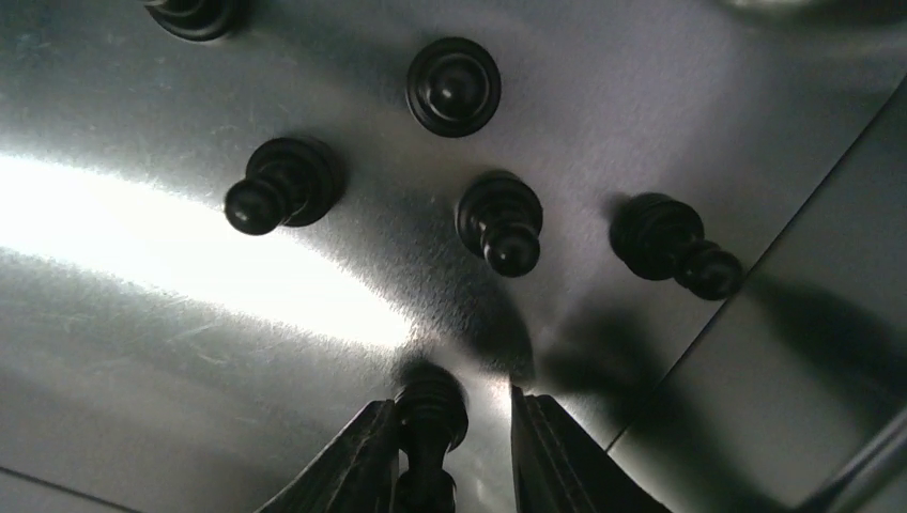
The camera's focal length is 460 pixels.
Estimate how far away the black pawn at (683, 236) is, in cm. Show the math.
Real size ≈ 1.4 cm
Endpoints: (665, 279), (695, 212)
Size in pixels = sqrt((695 - 665)^2 + (279 - 212)^2) = 73 px
Depth = focal length * real size / size in pixels = 460 * 1.4 / 73 = 8.8 cm
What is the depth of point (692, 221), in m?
0.082
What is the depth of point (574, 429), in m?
0.075
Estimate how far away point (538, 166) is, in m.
0.086
